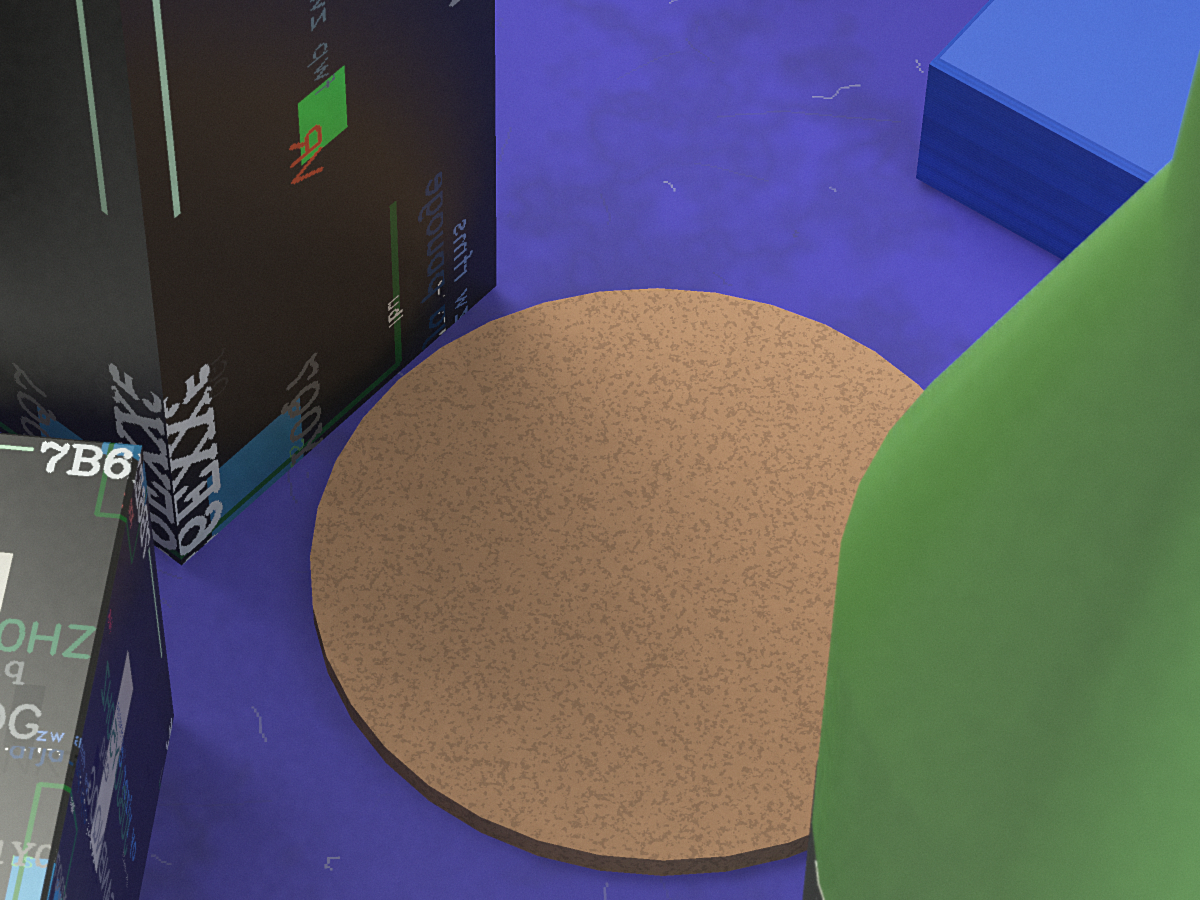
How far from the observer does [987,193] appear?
24.85 inches

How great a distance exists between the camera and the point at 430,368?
0.613 m

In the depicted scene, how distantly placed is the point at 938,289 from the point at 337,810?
4.96 inches

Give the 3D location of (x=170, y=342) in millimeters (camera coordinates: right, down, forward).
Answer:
(-57, -14, 557)

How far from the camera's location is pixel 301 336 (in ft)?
1.921

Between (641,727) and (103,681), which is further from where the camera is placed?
(641,727)

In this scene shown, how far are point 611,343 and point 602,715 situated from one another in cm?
6.5

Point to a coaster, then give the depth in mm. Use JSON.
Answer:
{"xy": [605, 573], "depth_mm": 591}

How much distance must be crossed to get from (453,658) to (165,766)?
0.138 feet

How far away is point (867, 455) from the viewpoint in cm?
60.4

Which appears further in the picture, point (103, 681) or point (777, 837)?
point (777, 837)

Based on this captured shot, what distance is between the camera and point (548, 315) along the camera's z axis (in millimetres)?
619

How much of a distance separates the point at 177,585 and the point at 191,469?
2.1 centimetres

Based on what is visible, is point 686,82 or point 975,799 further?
point 686,82

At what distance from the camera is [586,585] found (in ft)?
1.935

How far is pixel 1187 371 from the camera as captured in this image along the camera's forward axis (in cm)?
32.3

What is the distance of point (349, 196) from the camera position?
574mm

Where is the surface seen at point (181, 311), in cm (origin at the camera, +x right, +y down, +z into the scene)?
(-5.5, -1.8, 55.5)
